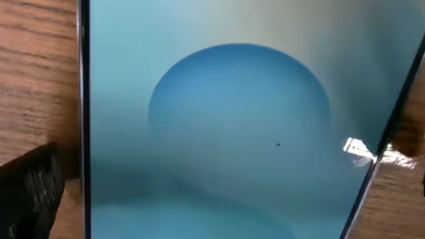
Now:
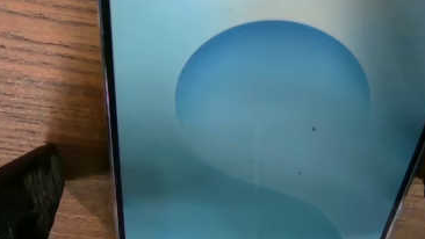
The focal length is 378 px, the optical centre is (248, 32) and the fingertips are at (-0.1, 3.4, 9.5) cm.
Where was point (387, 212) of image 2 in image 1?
[343, 223]
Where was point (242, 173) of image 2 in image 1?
[208, 183]
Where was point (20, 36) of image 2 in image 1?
out of view
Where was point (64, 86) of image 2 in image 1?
[38, 95]
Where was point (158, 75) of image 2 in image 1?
[133, 88]
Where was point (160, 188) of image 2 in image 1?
[134, 194]
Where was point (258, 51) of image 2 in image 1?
[229, 71]
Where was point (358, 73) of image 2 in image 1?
[320, 94]
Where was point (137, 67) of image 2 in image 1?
[113, 79]
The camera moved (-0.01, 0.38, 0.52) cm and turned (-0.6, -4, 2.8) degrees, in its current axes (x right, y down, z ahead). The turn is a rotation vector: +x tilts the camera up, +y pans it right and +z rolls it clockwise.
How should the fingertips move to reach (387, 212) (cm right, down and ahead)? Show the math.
Same point in image 1: (343, 223)
Lens distortion: small
Without the rotation = (343, 223) rotated by (0.6, 4, -2.8) degrees = (380, 216)
Disparity in x = 380 - 387 = -7 px, too small to triangulate
Estimated depth: about 9.9 cm
Right of the camera = (x - centre x) * depth / focal length = (387 - 248) * 9.9 / 378 = 3.6 cm
Down from the camera = (y - centre y) * depth / focal length = (212 - 32) * 9.9 / 378 = 4.7 cm
From the fingertips = (right, down, depth) - fingertips = (3.6, 4.7, 9.9) - (-0.1, 3.4, 9.5) = (3.7, 1.3, 0.4) cm
Between the fingers? maybe
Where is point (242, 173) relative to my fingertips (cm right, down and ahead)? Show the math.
Same point in image 1: (208, 183)
Lens distortion: small
Without the rotation = (208, 183) rotated by (0.6, 4, -2.8) degrees = (242, 179)
Disparity in y = 179 - 173 = 6 px, too small to triangulate
Estimated depth: about 8.9 cm
Right of the camera = (x - centre x) * depth / focal length = (242 - 248) * 8.9 / 378 = -0.1 cm
Down from the camera = (y - centre y) * depth / focal length = (173 - 32) * 8.9 / 378 = 3.3 cm
From the fingertips = (right, down, depth) - fingertips = (-0.1, 3.3, 8.9) - (-0.1, 3.4, 9.5) = (0.0, -0.1, -0.6) cm
Between the fingers? yes
